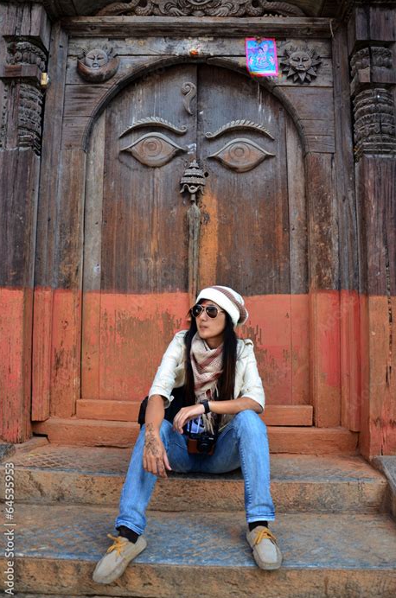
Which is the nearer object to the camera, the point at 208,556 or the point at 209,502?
the point at 208,556

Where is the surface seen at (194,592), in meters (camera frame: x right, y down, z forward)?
(-0.01, 1.38, 2.31)

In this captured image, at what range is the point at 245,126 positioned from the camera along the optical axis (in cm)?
382

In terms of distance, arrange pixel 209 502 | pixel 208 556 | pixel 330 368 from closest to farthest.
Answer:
pixel 208 556, pixel 209 502, pixel 330 368

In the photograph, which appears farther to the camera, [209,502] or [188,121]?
[188,121]

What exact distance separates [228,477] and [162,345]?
45.7 inches

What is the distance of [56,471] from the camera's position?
10.0ft

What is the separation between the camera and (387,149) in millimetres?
3398

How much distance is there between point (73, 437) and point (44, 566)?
1249 mm

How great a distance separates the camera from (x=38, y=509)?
116 inches

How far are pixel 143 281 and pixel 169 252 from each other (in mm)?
301

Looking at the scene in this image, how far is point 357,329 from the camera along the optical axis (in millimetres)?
3445

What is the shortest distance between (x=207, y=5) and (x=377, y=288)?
8.35ft

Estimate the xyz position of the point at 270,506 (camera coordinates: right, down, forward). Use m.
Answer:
(0.35, 1.02, 2.39)

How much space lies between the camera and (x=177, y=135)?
386 cm

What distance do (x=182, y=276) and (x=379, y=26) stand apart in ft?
7.53

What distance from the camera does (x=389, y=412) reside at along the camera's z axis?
10.6 ft

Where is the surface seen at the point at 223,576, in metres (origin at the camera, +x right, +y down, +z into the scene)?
(0.12, 1.30, 2.28)

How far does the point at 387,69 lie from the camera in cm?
345

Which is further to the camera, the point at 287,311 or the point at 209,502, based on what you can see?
the point at 287,311

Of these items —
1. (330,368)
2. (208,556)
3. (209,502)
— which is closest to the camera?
(208,556)

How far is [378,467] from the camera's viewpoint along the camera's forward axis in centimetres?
312

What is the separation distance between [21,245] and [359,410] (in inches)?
104
